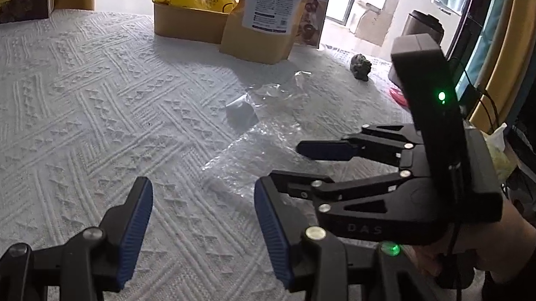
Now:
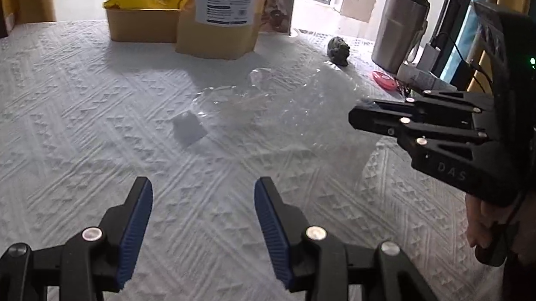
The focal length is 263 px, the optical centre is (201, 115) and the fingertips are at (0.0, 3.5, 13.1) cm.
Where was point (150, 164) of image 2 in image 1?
[210, 143]
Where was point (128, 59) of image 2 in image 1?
[176, 53]
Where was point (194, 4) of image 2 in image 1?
[243, 9]
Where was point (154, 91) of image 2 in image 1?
[205, 83]
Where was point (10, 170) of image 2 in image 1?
[65, 139]
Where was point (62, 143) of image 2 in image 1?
[121, 119]
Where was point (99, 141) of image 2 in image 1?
[159, 120]
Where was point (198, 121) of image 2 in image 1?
[253, 110]
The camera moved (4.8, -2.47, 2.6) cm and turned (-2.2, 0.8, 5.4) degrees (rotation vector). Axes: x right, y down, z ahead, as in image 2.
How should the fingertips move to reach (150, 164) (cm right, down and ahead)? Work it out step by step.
In image 1: (210, 143)
Lens distortion: small
Without the rotation = (210, 143) rotated by (2.2, -0.8, -5.4) degrees = (208, 132)
Parallax in x = 208 - 150 = 58 px
Pixels from centre = 208 - 201 = 7 px
Depth = (focal length * move right - pixels from centre * move ahead) / parallax = (263 * 4.8 - 7 * 2.6) / 58 = (1262.4 - 18.2) / 58 = 1244.2 / 58 = 21.5 cm
Right of the camera ~ -4.3 cm
Down from the camera ~ 4.1 cm
From the fingertips = (right, down, depth) - fingertips = (-4.3, 4.1, 21.5) - (0.0, 3.5, 13.1) = (-4.3, 0.6, 8.4) cm
Between the fingers? no
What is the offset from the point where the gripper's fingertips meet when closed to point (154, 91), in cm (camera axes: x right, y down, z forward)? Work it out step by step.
In image 1: (205, 83)
Lens distortion: small
Without the rotation = (205, 83) rotated by (2.2, -0.8, -5.4) degrees = (198, 73)
Parallax in x = 198 - 154 = 44 px
Pixels from centre = 198 - 201 = -3 px
Depth = (focal length * move right - pixels from centre * move ahead) / parallax = (263 * 4.8 - (-3) * 2.6) / 44 = (1262.4 - (-7.8)) / 44 = 1270.2 / 44 = 28.9 cm
Right of the camera = (x - centre x) * depth / focal length = (154 - 201) * 28.9 / 263 = -5.2 cm
Down from the camera = (y - centre y) * depth / focal length = (91 - 115) * 28.9 / 263 = -2.6 cm
From the fingertips = (right, down, depth) - fingertips = (-5.2, -2.6, 28.9) - (0.0, 3.5, 13.1) = (-5.2, -6.1, 15.8) cm
Between the fingers? no
